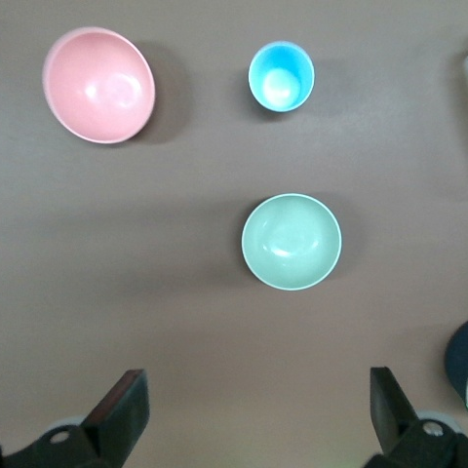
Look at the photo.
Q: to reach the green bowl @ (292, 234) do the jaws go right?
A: yes
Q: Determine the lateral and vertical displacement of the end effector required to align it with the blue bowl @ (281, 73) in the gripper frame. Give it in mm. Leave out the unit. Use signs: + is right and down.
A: (+9, -234)
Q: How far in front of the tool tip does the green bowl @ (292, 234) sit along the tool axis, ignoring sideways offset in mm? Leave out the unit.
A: 386
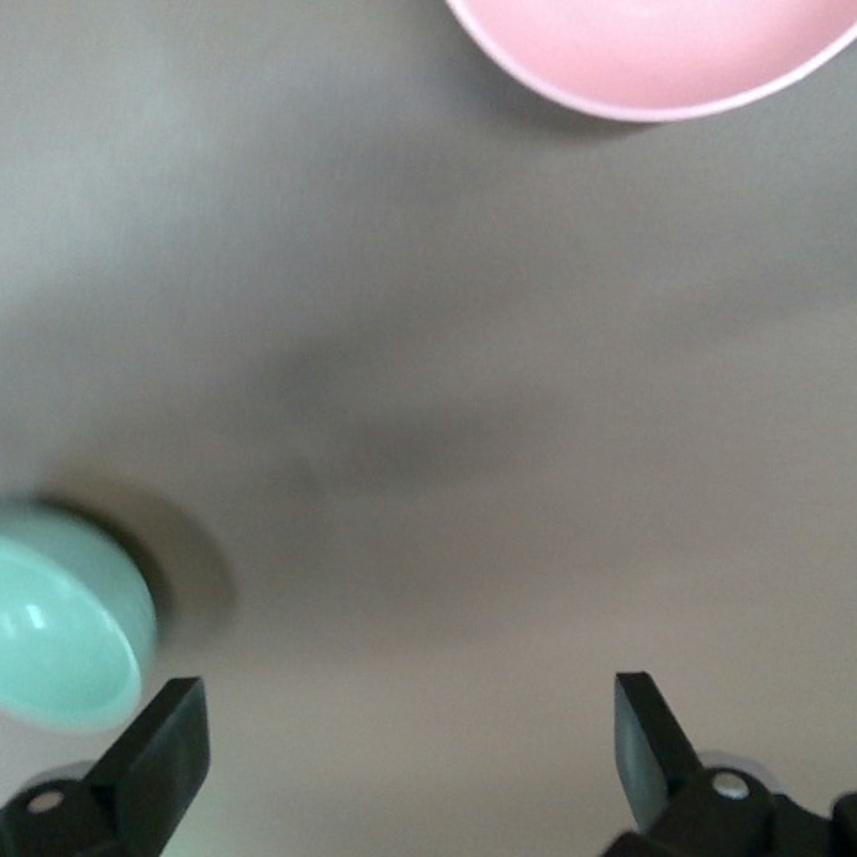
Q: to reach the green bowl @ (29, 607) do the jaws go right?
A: no
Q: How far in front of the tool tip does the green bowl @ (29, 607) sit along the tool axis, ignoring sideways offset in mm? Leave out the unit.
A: 224
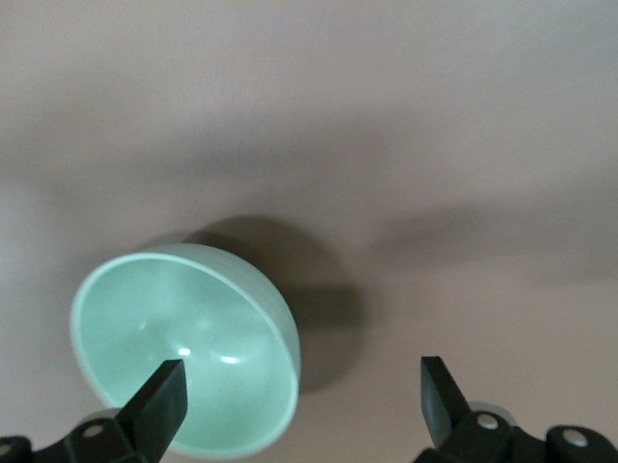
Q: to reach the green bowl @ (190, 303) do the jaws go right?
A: no
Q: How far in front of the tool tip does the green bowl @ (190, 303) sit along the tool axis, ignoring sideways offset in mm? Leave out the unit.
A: 90
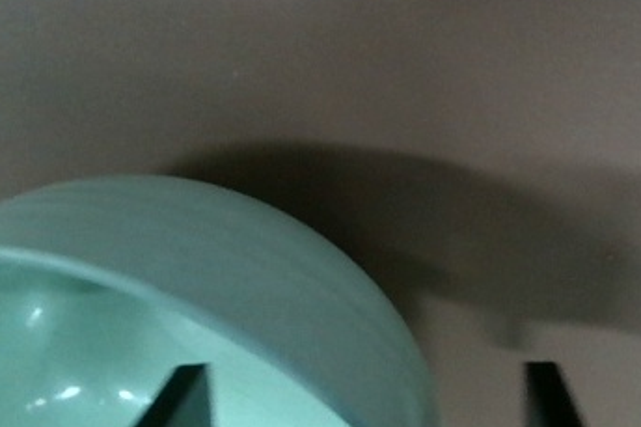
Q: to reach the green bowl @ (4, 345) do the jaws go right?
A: no
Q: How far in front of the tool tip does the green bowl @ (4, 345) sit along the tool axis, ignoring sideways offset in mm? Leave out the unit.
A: 19
